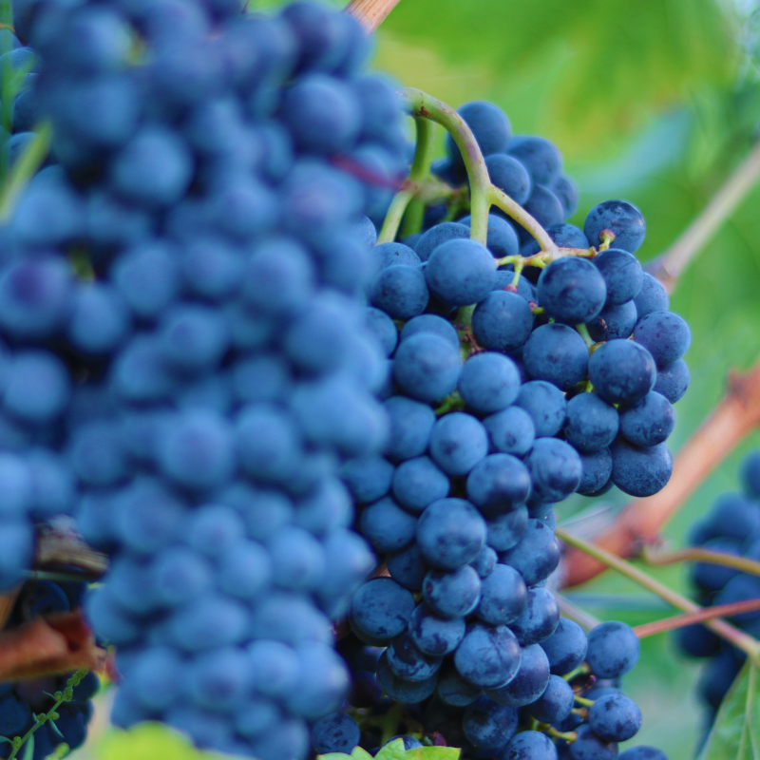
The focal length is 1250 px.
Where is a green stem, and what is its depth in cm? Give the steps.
Location: (410, 182)
Edge pixels: (389, 242), (431, 123)
Size in pixels = √((431 − 389)² + (242 − 123)²) = 126 px
True size ≈ 2.7 cm
Distance = focal length × true size ÷ size in pixels = 1250 × 2.7 ÷ 126 = 26.8 cm
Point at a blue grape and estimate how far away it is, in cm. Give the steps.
Location: (572, 290)
Edge pixels: (541, 271), (601, 308)
Size in pixels = √((601 − 541)² + (308 − 271)²) = 70 px
True size ≈ 1.4 cm
Distance = focal length × true size ÷ size in pixels = 1250 × 1.4 ÷ 70 = 25.0 cm
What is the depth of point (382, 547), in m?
0.239
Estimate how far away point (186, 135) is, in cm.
19.3
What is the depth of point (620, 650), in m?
0.280
